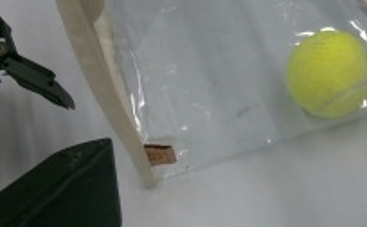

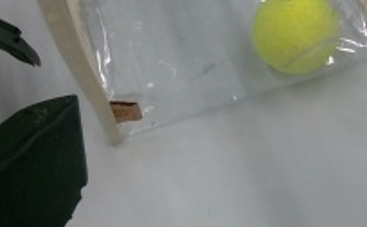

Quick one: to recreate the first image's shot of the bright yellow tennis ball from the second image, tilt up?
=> yes
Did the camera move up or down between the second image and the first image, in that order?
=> up
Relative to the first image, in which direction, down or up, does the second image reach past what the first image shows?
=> down
